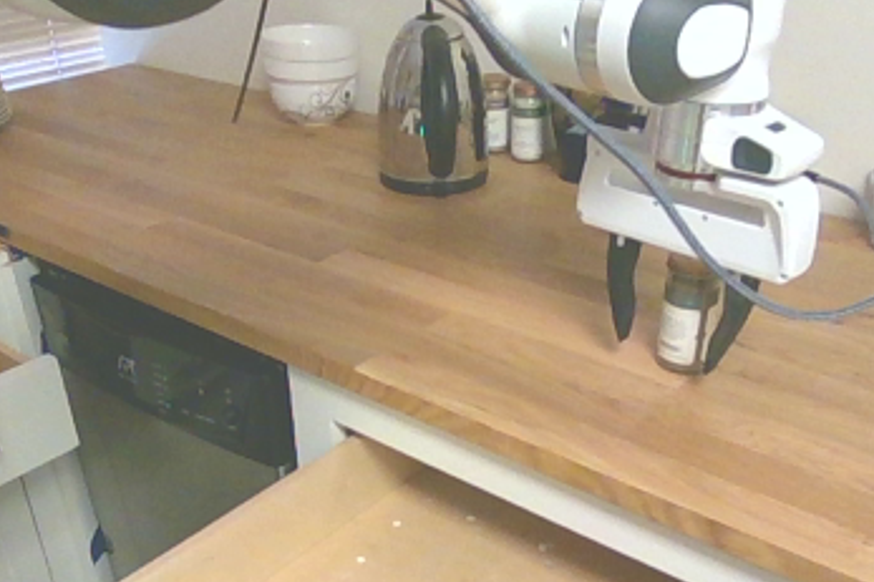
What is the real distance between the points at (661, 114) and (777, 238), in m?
0.125
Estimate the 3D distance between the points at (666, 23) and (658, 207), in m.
0.195
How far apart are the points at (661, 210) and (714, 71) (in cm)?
15.3
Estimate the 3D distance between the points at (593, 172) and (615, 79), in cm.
17.5
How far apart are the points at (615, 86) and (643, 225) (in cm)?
17.0
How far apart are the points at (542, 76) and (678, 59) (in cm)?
11.5
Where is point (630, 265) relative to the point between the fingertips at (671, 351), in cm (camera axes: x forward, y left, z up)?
-1.6, 3.8, 7.1
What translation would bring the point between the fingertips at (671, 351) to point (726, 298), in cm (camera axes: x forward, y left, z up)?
-6.9, -2.6, 3.7
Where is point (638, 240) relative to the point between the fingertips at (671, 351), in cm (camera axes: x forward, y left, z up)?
-2.8, 3.4, 9.0
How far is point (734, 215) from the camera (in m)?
0.739
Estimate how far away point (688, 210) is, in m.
0.764
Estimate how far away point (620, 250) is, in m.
0.832
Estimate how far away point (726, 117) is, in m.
0.701
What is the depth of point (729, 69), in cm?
64.8
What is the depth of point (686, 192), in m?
0.763
